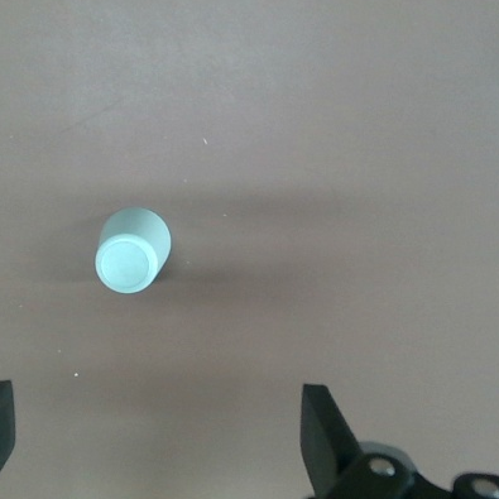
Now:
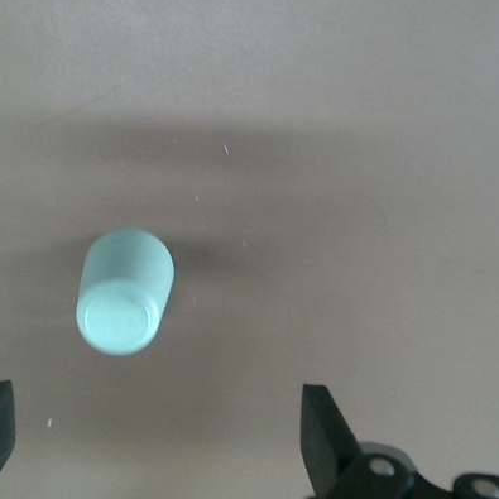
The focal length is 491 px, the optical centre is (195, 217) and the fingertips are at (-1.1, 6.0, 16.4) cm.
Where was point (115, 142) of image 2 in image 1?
[121, 139]
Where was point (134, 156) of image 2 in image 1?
[136, 149]
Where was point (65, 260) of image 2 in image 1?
[84, 234]
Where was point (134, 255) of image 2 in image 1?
[139, 220]
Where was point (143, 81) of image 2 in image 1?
[140, 93]
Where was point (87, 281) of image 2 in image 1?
[102, 239]
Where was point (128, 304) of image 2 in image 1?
[134, 254]
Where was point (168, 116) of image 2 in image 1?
[160, 118]
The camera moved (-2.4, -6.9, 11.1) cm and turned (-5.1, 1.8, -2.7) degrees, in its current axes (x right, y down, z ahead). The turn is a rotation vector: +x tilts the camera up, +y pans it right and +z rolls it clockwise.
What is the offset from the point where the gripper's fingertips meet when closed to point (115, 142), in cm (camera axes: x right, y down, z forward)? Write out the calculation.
In image 1: (121, 139)
Lens distortion: small
Corrected for the turn = (121, 139) rotated by (5.1, -1.8, 2.7) degrees = (108, 89)
Disparity in y = 89 − 142 = -53 px
Pixels from centre = 89 − 217 = -128 px
Depth = (focal length × move down − pixels from centre × move ahead) ÷ disparity = (491 × (-6.9) − (-128) × 11.1) ÷ (-53) = (-3387.9 − (-1420.8)) ÷ (-53) = -1967.1 ÷ (-53) = 37.1 cm
Right of the camera = (x − centre x) × depth ÷ focal length = (115 − 195) × 37.1 ÷ 491 = -6.0 cm
Down from the camera = (y − centre y) × depth ÷ focal length = (142 − 217) × 37.1 ÷ 491 = -5.7 cm
Offset = (right, down, depth) − fingertips = (-6.0, -5.7, 37.1) − (-1.1, 6.0, 16.4) = (-4.9, -11.7, 20.7) cm
Is that point where the fingertips would close? no
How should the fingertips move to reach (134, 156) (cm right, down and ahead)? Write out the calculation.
In image 1: (136, 149)
Lens distortion: small
Corrected for the turn = (136, 149) rotated by (5.1, -1.8, 2.7) degrees = (124, 100)
Disparity in y = 100 − 156 = -56 px
Pixels from centre = 100 − 217 = -117 px
Depth = (focal length × move down − pixels from centre × move ahead) ÷ disparity = (491 × (-6.9) − (-117) × 11.1) ÷ (-56) = (-3387.9 − (-1298.7)) ÷ (-56) = -2089.2 ÷ (-56) = 37.3 cm
Right of the camera = (x − centre x) × depth ÷ focal length = (134 − 195) × 37.3 ÷ 491 = -4.6 cm
Down from the camera = (y − centre y) × depth ÷ focal length = (156 − 217) × 37.3 ÷ 491 = -4.6 cm
Offset = (right, down, depth) − fingertips = (-4.6, -4.6, 37.3) − (-1.1, 6.0, 16.4) = (-3.5, -10.6, 20.9) cm
Is that point where the fingertips would close? no
